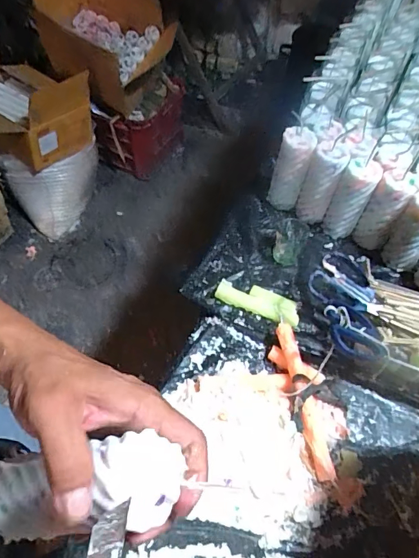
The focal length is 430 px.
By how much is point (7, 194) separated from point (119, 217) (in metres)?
0.396

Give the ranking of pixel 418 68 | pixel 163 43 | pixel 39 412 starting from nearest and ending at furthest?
pixel 39 412 → pixel 418 68 → pixel 163 43

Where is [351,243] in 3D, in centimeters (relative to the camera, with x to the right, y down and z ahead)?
(24.4, -6.1, 74.5)

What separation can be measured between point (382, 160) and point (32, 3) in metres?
1.476

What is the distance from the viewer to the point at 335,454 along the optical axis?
1.741 ft

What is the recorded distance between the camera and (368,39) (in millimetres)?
939

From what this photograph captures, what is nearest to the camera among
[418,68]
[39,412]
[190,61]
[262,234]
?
[39,412]

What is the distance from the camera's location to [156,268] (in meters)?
1.551

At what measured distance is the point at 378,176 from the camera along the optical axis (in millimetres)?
648

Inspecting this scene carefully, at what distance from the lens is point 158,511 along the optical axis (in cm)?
24.4

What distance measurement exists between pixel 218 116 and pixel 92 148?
0.783 meters

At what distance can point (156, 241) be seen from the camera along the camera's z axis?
160.9 centimetres

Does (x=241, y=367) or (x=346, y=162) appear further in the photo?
(x=346, y=162)

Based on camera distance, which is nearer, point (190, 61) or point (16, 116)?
point (16, 116)

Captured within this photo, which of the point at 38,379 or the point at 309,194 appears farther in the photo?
the point at 309,194

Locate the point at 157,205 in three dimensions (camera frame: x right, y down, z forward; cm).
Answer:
(-21.0, -29.9, 175.4)

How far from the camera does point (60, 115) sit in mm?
1334

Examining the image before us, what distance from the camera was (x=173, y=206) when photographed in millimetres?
1738

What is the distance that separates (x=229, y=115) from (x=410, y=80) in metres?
1.424

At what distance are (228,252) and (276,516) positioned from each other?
1.239ft

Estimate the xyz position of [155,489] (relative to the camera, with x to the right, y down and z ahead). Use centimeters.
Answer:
(-3.1, 11.9, 24.6)

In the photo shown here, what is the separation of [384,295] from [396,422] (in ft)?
0.535

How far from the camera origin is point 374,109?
2.536 ft
